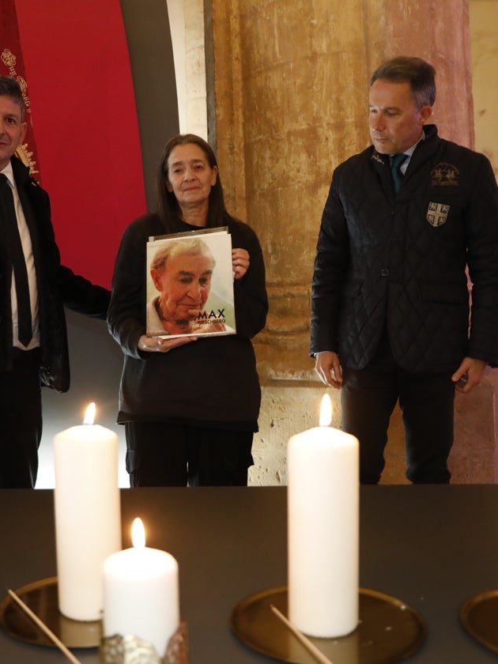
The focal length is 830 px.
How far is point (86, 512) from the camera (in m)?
0.848
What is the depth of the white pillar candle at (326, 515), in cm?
77.8
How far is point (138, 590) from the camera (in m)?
0.565
